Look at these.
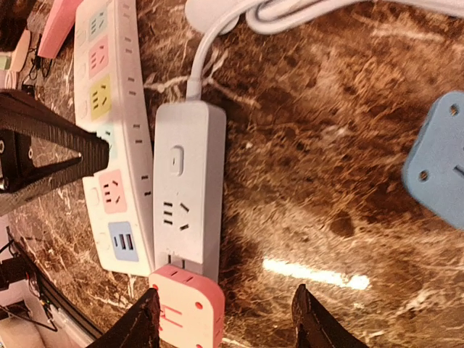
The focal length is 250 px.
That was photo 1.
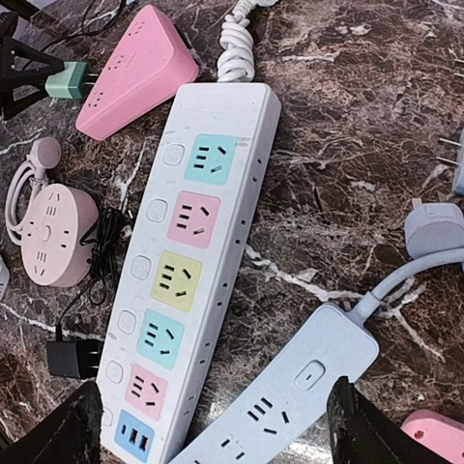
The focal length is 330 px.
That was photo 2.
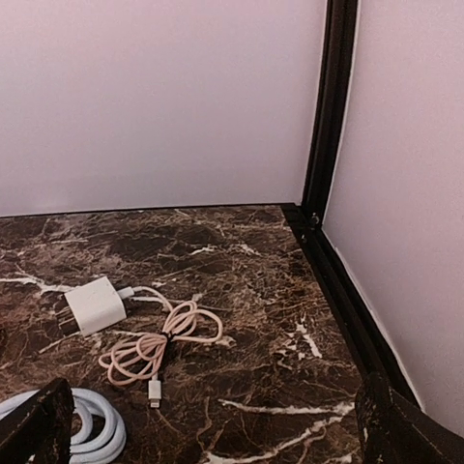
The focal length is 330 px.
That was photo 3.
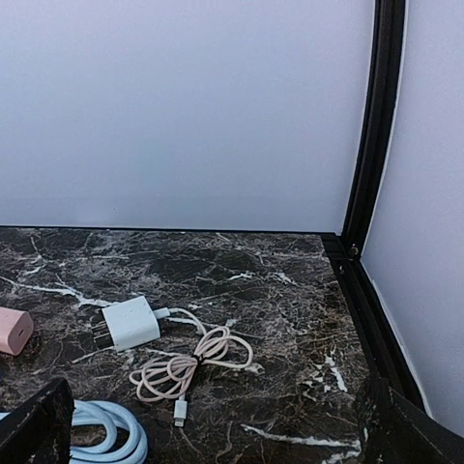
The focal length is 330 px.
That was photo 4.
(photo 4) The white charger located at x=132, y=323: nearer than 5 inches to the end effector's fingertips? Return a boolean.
False
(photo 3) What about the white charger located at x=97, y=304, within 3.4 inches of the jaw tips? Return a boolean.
False
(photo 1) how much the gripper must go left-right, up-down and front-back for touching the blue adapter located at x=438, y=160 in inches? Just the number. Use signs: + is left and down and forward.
[-4.3, -2.1, 1.1]
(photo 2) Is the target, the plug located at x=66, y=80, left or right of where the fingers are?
left
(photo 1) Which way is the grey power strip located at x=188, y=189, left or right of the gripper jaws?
left
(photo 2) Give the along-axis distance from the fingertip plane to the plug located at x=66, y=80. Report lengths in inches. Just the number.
12.0
